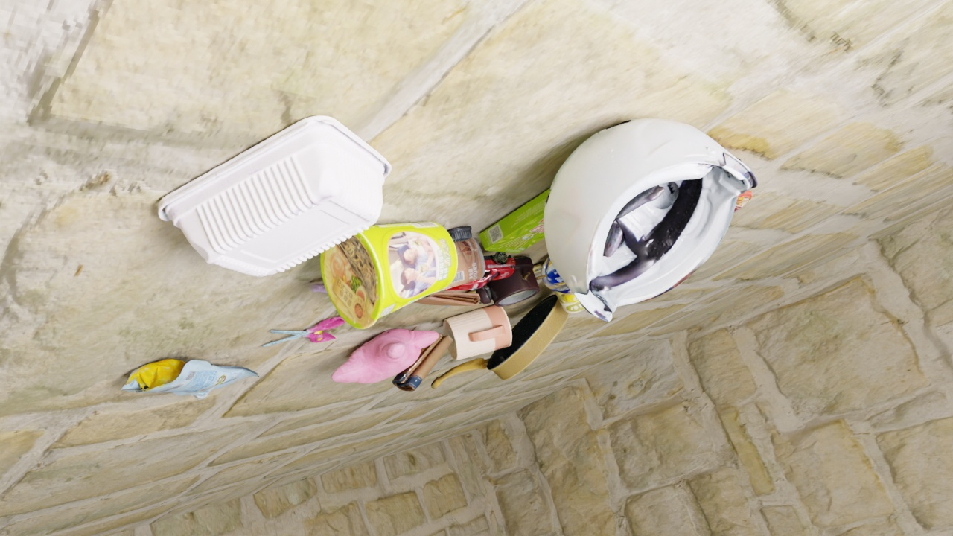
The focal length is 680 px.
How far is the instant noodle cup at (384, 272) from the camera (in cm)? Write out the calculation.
Edge pixels: (329, 297), (450, 236)
Actual size across the line of sight ~ 15.0 cm
Size in pixels = sqrt((450 - 329)**2 + (297 - 236)**2) = 136 px
Depth = focal length * actual size / size in pixels = 680 * 15.0 / 136 = 75.0 cm
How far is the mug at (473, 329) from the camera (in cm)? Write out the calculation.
Edge pixels: (449, 348), (511, 329)
Actual size across the line of sight ~ 11.8 cm
Size in pixels = sqrt((511 - 449)**2 + (348 - 329)**2) = 65 px
Depth = focal length * actual size / size in pixels = 680 * 11.8 / 65 = 123.4 cm
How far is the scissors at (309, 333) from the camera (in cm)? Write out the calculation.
Edge pixels: (263, 346), (345, 322)
Actual size across the line of sight ~ 12.5 cm
Size in pixels = sqrt((345 - 263)**2 + (346 - 322)**2) = 85 px
Depth = focal length * actual size / size in pixels = 680 * 12.5 / 85 = 100.0 cm
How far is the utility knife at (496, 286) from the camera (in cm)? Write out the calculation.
Edge pixels: (461, 292), (539, 288)
Actual size across the line of sight ~ 13.0 cm
Size in pixels = sqrt((539 - 461)**2 + (292 - 288)**2) = 78 px
Depth = focal length * actual size / size in pixels = 680 * 13.0 / 78 = 113.3 cm
